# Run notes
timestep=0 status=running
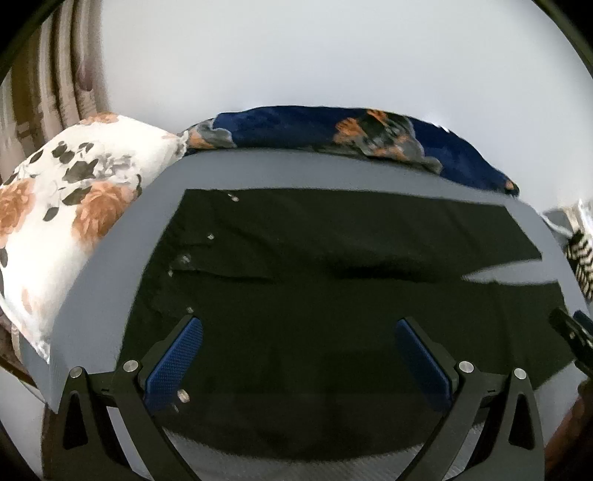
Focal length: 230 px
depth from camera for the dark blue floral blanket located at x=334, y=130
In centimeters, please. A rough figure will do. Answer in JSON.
{"estimate_cm": 48}

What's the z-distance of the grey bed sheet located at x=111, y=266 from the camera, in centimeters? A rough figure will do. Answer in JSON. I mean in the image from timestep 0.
{"estimate_cm": 28}

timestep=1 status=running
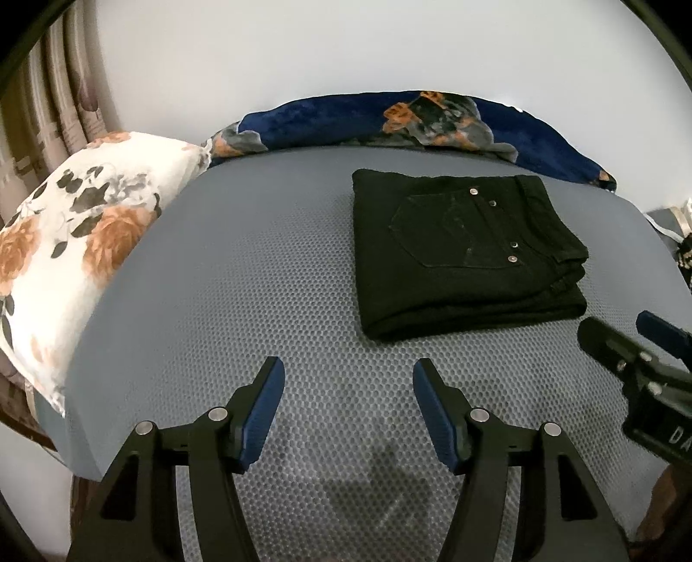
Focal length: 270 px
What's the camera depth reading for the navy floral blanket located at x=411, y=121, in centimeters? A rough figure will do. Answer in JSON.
{"estimate_cm": 43}

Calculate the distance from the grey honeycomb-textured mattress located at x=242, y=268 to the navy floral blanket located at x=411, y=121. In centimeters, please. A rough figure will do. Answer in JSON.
{"estimate_cm": 41}

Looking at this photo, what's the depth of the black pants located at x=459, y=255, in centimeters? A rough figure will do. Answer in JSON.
{"estimate_cm": 25}

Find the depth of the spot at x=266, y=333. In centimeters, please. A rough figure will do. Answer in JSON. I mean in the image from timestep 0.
{"estimate_cm": 22}

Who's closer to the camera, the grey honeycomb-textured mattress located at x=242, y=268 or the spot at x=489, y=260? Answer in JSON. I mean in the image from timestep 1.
{"estimate": "spot at x=489, y=260"}

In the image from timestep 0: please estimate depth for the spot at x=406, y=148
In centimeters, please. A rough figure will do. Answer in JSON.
{"estimate_cm": 46}

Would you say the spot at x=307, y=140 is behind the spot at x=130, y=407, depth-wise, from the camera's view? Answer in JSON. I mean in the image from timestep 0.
{"estimate": true}

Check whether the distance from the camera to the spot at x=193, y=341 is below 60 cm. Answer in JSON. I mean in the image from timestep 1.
{"estimate": true}

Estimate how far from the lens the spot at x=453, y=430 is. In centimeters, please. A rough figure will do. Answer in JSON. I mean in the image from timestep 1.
{"estimate_cm": 7}

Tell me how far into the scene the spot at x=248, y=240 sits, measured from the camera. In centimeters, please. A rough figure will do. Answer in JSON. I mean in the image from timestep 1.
{"estimate_cm": 32}

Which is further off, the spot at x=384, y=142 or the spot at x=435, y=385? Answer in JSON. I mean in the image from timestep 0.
{"estimate": "spot at x=384, y=142"}

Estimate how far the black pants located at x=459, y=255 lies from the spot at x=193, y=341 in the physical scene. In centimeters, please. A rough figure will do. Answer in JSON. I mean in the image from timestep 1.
{"estimate_cm": 28}

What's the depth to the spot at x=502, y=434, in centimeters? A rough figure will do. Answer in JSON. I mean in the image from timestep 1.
{"estimate_cm": 6}

